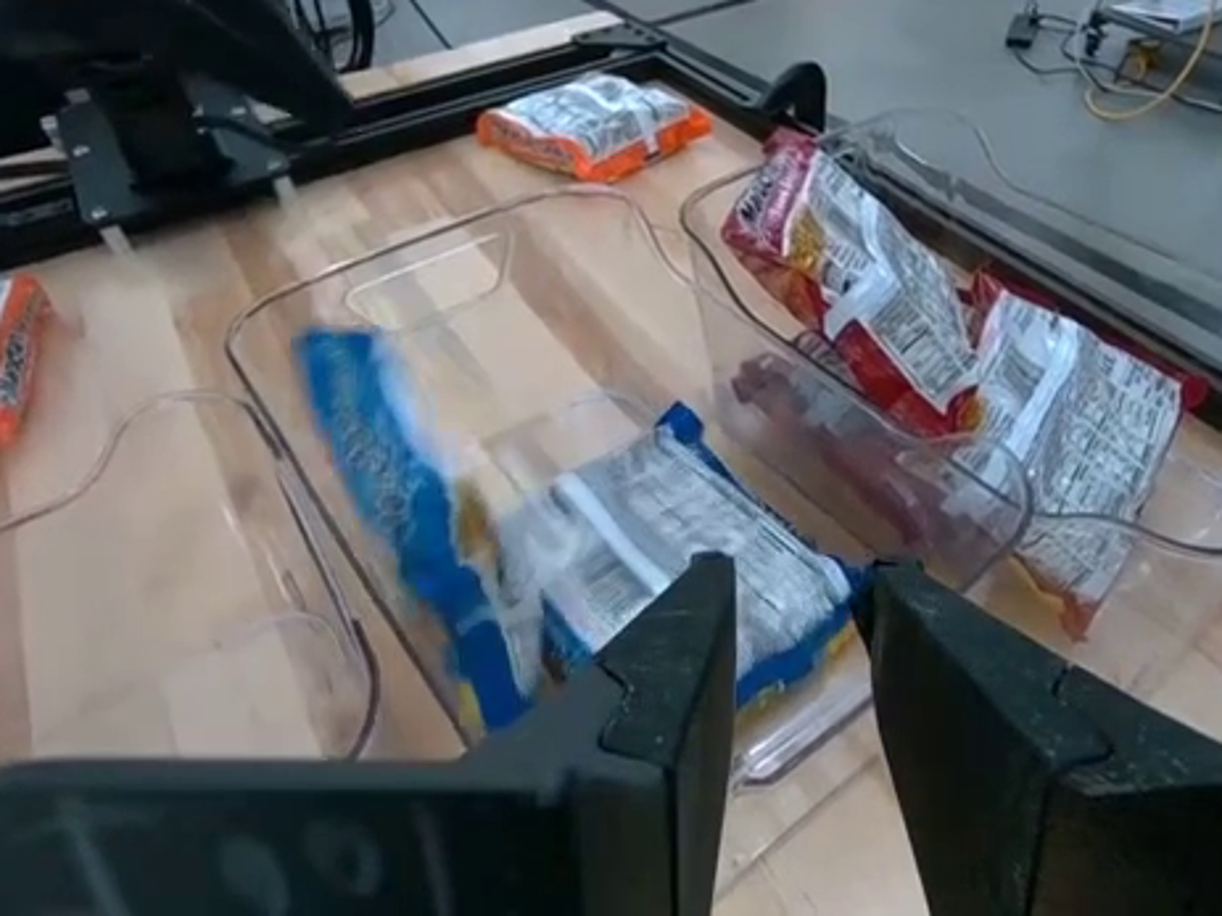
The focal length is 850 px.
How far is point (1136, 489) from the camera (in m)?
0.33
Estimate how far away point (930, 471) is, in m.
0.31
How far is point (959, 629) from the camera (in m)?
0.08
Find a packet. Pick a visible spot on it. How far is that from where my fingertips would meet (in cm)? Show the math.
Where the fingertips would meet: at (809, 592), depth ≈ 10.9 cm
Packet: at (592, 128), depth ≈ 56.2 cm
Ahead = object depth − fingertip depth = 56.2 − 10.9 = 45.3 cm
Right of the fingertips ≈ -10.0 cm
Down from the fingertips ≈ -23.1 cm
Total distance = √(ahead² + right² + down²) = √(45.3² + (-10.0)² + (-23.1)²) = 51.8 cm
